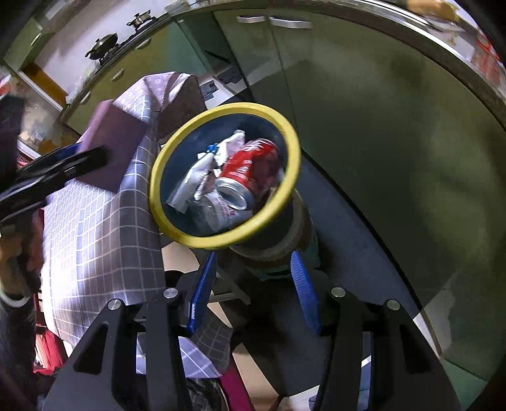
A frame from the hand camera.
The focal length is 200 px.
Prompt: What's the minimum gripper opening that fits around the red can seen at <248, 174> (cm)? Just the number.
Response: 7.4

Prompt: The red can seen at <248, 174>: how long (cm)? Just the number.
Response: 11.4

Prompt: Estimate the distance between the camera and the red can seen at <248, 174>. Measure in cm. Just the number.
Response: 25.6

